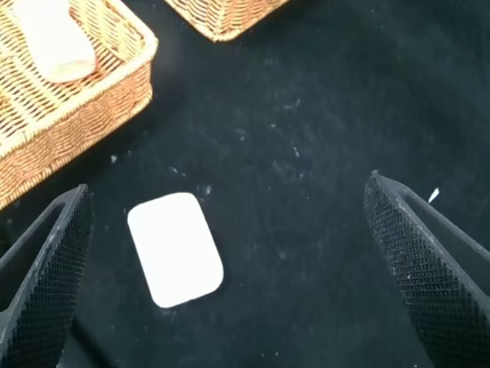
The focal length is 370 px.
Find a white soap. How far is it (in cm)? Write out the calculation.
Pixel: (168, 226)
Endpoints: (159, 198), (193, 299)
Size in the image = √((193 - 159)² + (299 - 198)²) = 107 px
Real size ≈ 8.5 cm
Depth = focal length · real size / size in the image = 370 · 8.5 / 107 = 29.4 cm
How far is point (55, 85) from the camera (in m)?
0.349
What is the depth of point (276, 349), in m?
0.292
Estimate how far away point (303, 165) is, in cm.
36.4
